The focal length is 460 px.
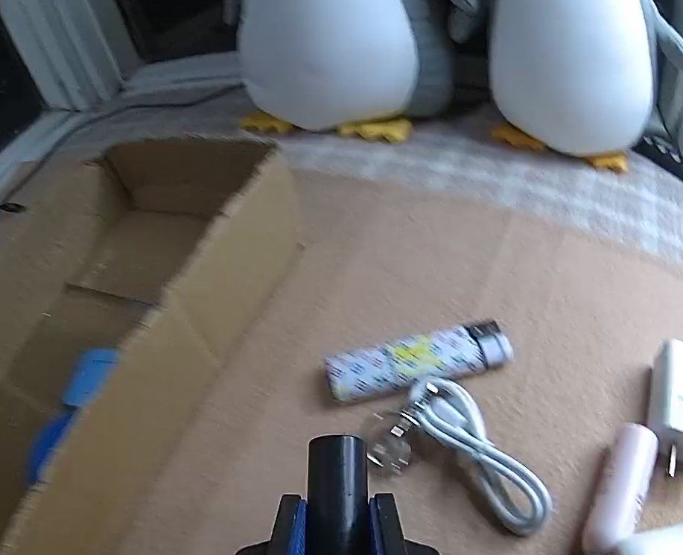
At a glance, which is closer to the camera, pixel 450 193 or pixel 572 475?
pixel 572 475

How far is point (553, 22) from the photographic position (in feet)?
0.792

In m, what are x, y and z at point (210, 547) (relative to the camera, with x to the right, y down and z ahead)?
(-0.055, 0.109, 0.160)

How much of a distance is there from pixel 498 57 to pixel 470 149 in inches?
2.97

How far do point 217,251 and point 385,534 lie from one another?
139mm

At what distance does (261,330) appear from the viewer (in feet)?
0.770

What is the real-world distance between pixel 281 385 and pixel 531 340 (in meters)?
0.122

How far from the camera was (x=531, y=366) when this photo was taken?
0.197m

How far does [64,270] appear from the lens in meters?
0.286

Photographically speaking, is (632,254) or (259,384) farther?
(632,254)

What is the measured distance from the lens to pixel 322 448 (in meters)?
0.117

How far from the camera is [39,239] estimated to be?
0.266m

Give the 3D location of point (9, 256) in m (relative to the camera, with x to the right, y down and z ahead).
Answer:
(-0.216, -0.028, 0.246)

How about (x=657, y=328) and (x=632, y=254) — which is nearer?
(x=657, y=328)

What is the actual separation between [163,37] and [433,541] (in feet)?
2.168

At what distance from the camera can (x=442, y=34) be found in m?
0.311

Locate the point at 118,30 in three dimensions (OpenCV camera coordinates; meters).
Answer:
(-0.302, -0.372, 0.532)

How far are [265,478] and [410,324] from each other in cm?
10.0

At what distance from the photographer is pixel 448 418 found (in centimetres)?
17.4

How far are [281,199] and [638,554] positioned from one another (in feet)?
0.731

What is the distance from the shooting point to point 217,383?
0.216m

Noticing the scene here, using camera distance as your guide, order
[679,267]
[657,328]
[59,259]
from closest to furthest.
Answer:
[657,328]
[679,267]
[59,259]

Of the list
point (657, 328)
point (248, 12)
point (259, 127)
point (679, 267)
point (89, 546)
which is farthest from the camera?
point (259, 127)
